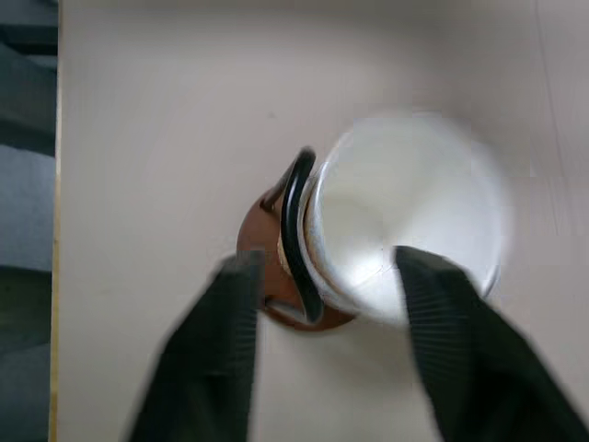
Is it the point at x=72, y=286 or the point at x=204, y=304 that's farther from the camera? The point at x=72, y=286 lies farther out.
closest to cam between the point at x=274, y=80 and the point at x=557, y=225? That's the point at x=274, y=80.
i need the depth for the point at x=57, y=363 22.0cm or so.
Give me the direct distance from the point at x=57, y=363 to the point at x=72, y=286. Approximately 4.7cm.
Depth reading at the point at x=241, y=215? Close to 25.2cm.
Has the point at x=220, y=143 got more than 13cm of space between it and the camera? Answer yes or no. Yes.
